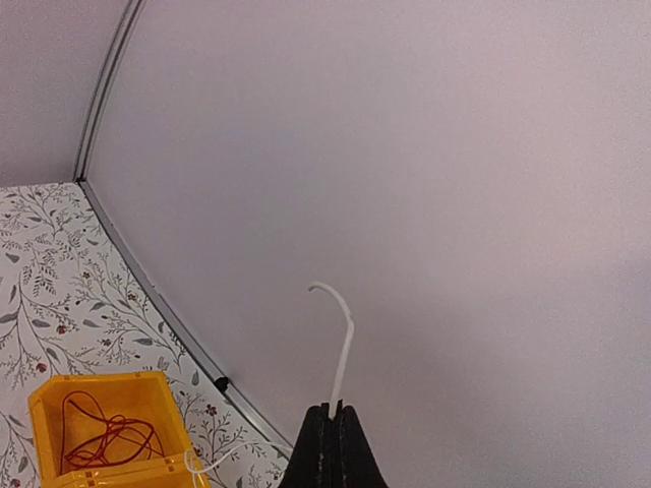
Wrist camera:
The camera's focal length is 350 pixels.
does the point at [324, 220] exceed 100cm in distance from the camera No
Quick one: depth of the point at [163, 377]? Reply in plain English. Looking through the camera, the point at [163, 377] is about 36.9cm away.
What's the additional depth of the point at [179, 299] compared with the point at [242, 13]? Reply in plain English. Relative to the camera, the point at [179, 299] is deeper than the point at [242, 13] by 14.0cm.
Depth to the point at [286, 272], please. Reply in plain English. The point at [286, 272] appears at a camera distance of 43.3cm.
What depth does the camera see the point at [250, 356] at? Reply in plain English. From the viewpoint of this photo, the point at [250, 356] is 49.0cm away.
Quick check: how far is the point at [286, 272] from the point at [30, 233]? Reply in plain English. The real-world distance between the point at [286, 272] and the point at [30, 233] is approximately 50.1cm.
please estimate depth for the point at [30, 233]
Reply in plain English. The point at [30, 233] sits 47.7cm from the camera.
